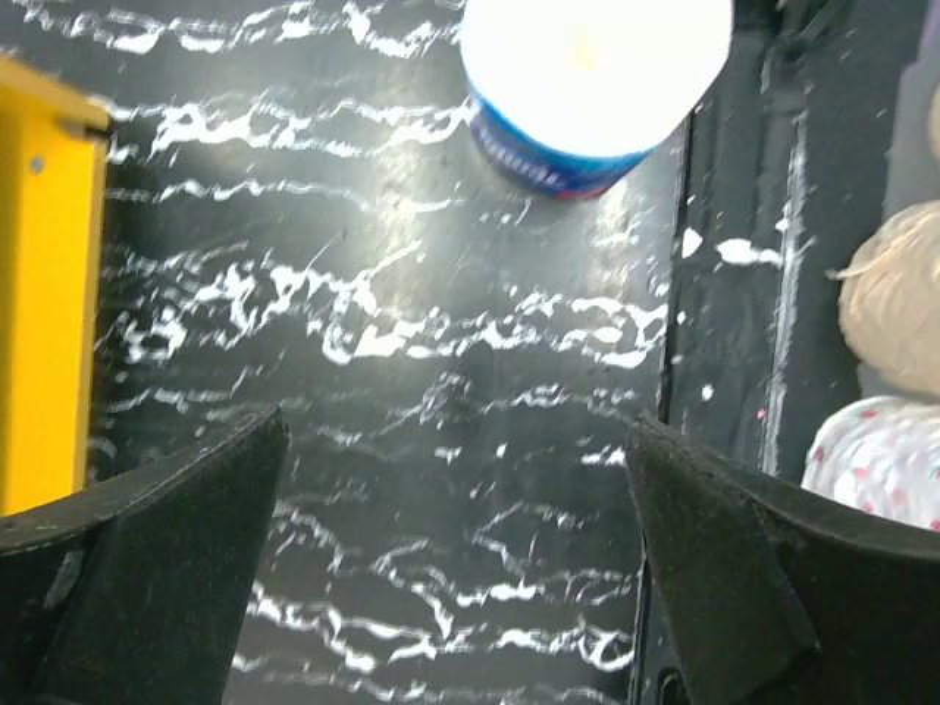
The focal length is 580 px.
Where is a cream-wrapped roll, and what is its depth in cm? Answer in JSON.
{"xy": [889, 301], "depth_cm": 30.4}
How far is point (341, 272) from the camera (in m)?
0.363
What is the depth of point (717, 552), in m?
0.096
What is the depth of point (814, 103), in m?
0.338
